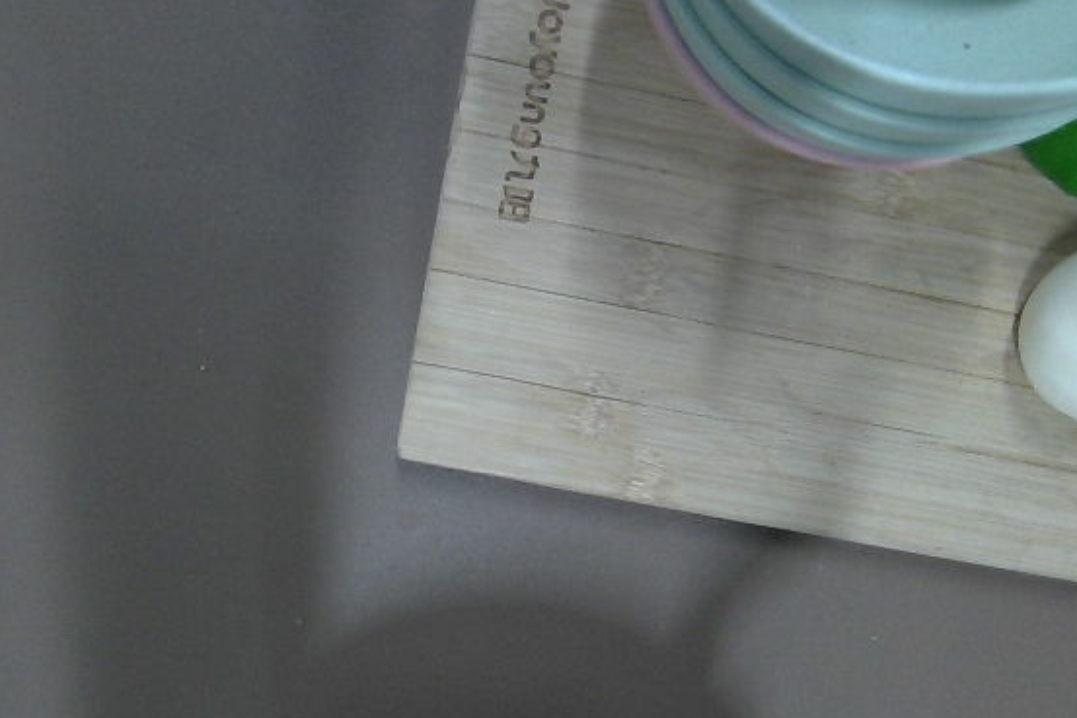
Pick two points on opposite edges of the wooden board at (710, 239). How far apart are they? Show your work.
True size ≈ 19.4 cm
Endpoints: (444, 192), (1022, 296)
Apparent size = √((1022 − 444)² + (296 − 192)²) = 587 px
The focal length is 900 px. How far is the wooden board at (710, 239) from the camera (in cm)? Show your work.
Depth = focal length × true size ÷ apparent size = 900 × 19.4 ÷ 587 = 29.7 cm
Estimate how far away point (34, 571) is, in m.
0.322
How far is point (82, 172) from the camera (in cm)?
30.0
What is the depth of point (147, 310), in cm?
30.8
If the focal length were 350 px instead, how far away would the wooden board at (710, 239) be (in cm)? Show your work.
Depth = focal length × true size ÷ apparent size = 350 × 19.4 ÷ 587 = 11.6 cm
